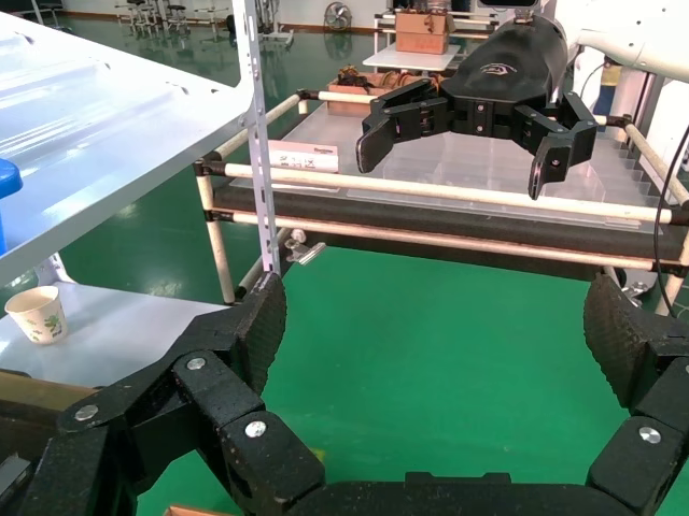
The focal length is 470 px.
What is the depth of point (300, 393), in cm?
57.9
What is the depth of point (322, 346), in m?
0.65
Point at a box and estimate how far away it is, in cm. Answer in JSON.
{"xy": [425, 29], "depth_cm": 296.6}
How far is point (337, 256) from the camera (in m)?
0.83
